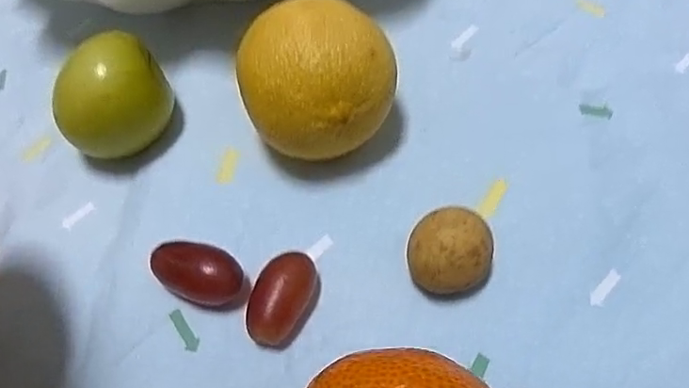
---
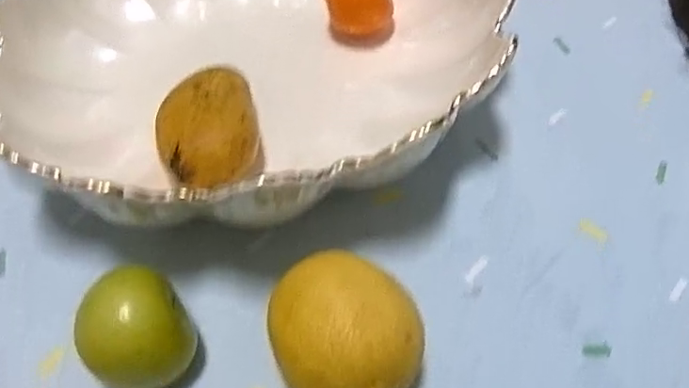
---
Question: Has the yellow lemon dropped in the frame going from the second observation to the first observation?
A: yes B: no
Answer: B

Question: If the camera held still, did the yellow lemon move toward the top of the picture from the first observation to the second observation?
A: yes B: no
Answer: B

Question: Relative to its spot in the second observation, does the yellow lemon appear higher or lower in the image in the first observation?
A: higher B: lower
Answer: A

